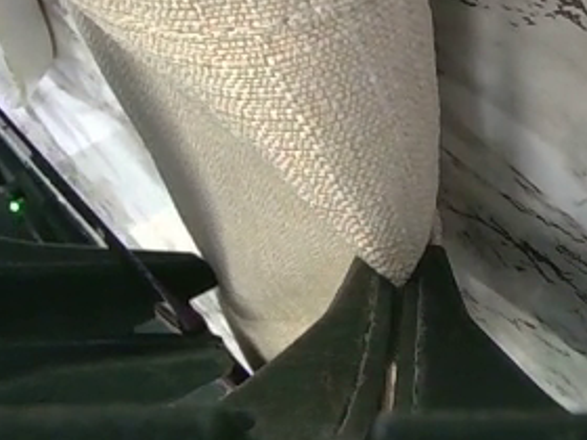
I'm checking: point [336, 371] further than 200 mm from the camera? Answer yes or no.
no
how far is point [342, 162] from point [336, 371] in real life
2.6 cm
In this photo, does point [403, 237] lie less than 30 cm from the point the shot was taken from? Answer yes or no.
yes
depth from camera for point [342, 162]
10.2 cm
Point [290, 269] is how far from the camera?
14.8 cm
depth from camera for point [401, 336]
10.3 cm
